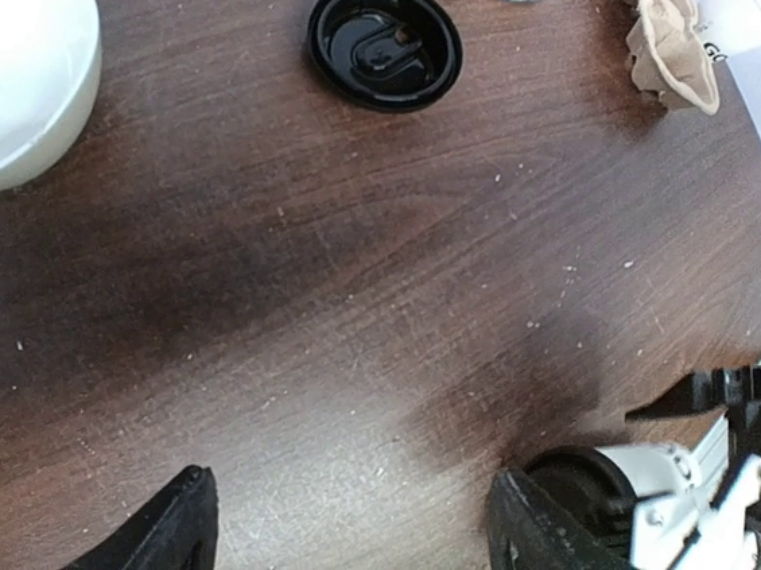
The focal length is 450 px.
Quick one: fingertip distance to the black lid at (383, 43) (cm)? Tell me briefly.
Looks like 24.0 centimetres.
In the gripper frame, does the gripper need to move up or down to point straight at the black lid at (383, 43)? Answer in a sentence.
In the gripper frame, pointing straight at the black lid at (383, 43) requires the gripper to move up.
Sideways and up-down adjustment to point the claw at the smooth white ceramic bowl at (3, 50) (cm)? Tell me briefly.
Approximately 18.3 centimetres to the left and 11.5 centimetres up.
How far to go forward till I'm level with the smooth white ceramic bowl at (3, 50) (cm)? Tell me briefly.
13.7 centimetres along the approach axis.
